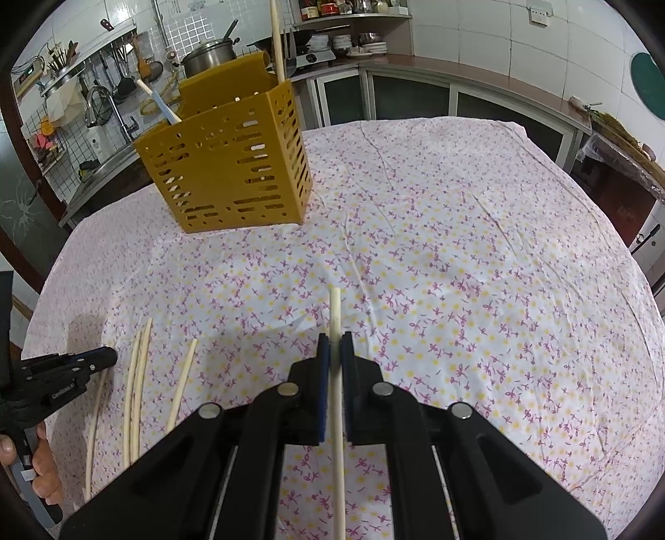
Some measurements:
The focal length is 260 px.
> What's the depth of the flowered tablecloth near (x=457, y=249) in this frame?
19.5 centimetres
> What's the depth of the yellow slotted holder near (x=233, y=165) in this frame?
19.8 centimetres
> What's the depth of point (x=283, y=270) in this frame?
21.1 centimetres
> What's the depth of point (x=396, y=137) in this frame?
32.8 centimetres
> What's the depth of point (x=532, y=171) in this frame?
25.3 centimetres
> What's the depth of point (x=344, y=321) in this frame?
17.5 centimetres
